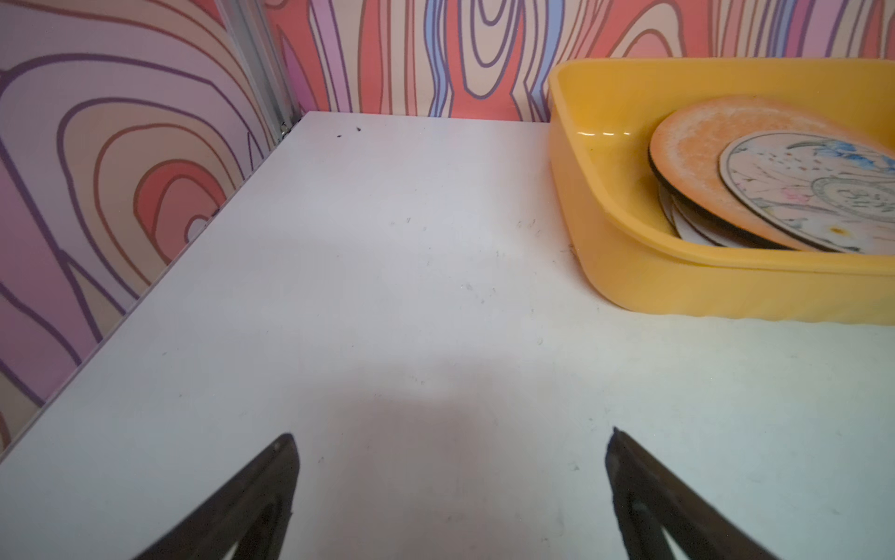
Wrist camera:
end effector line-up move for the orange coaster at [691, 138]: 22.4 centimetres to the right; 6.4 centimetres up
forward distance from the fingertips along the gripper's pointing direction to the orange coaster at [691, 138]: 24.6 centimetres
